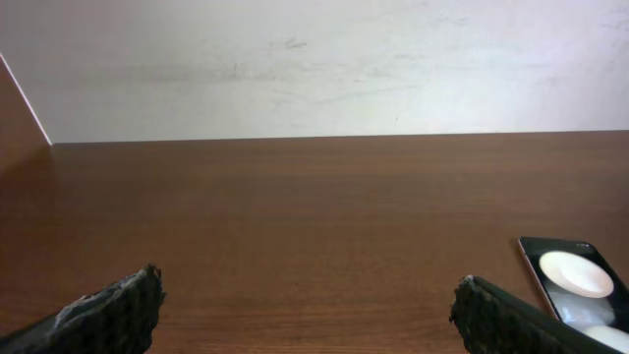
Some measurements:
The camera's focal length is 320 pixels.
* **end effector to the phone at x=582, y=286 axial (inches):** 6
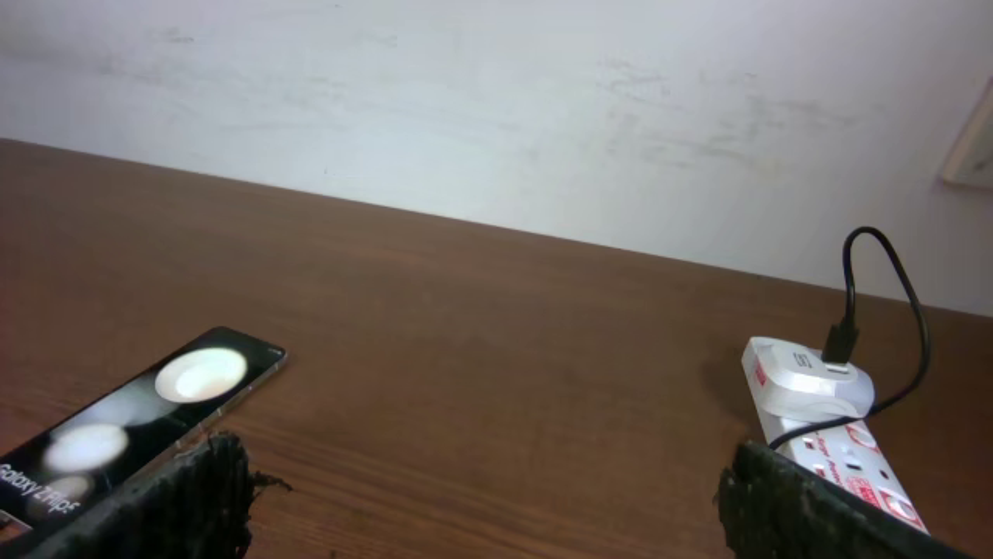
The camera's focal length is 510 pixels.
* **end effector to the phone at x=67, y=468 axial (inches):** 5
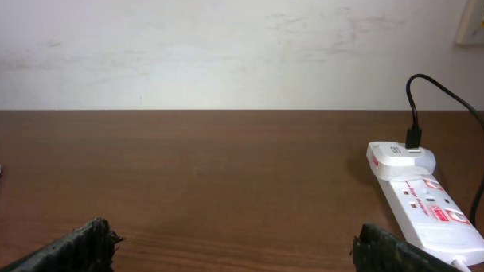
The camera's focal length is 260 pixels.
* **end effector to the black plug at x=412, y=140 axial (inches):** 9
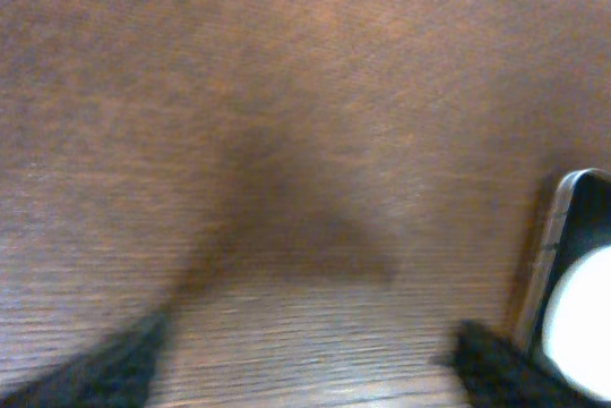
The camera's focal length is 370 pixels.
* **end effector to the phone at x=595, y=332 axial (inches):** 1
